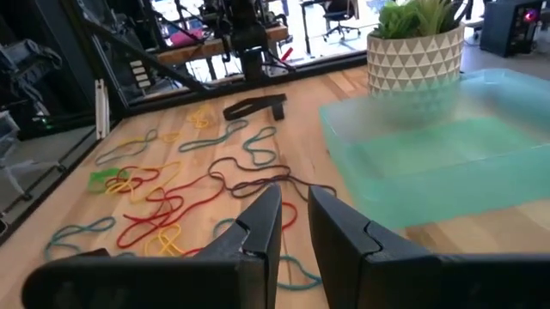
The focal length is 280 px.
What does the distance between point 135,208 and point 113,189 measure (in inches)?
3.15

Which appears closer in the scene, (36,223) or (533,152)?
(533,152)

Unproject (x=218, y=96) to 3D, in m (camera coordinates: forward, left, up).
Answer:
(0.725, 0.141, 0.146)

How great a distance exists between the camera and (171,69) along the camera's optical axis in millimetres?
695

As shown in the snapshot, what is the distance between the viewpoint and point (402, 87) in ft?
1.308

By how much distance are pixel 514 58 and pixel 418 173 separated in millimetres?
3504

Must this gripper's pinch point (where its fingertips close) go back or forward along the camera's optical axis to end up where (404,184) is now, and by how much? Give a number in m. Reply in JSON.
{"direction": "forward", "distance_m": 0.118}

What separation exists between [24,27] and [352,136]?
3.657 m

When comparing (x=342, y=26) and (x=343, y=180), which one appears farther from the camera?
(x=342, y=26)

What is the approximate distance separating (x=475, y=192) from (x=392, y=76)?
0.213m

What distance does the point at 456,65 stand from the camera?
1.264ft

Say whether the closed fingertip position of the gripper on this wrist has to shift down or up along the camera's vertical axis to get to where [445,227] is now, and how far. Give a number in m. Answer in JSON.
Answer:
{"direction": "down", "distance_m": 0.050}

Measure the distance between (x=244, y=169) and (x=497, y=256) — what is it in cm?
37.4

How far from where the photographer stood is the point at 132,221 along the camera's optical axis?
35.1cm

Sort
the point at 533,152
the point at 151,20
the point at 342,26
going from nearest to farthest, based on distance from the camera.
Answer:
1. the point at 533,152
2. the point at 151,20
3. the point at 342,26

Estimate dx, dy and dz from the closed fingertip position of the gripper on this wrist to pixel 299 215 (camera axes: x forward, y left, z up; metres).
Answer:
(0.196, -0.018, -0.049)

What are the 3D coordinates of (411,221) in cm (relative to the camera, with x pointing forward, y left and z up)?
(25.6, -12.7, -6.3)

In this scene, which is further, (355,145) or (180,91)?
(180,91)

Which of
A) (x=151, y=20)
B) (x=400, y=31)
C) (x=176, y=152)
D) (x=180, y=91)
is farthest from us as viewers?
(x=151, y=20)

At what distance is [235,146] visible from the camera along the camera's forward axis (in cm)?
47.0

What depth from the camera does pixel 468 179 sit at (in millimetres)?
232

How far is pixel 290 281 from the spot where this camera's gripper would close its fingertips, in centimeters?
15.8

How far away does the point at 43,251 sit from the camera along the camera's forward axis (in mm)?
332

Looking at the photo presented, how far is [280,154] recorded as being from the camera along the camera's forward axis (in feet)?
1.377

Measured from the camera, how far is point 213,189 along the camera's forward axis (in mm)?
376

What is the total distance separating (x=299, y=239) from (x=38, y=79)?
92.5 cm

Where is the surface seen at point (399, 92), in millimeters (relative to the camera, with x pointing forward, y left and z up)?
(394, -178, 86)
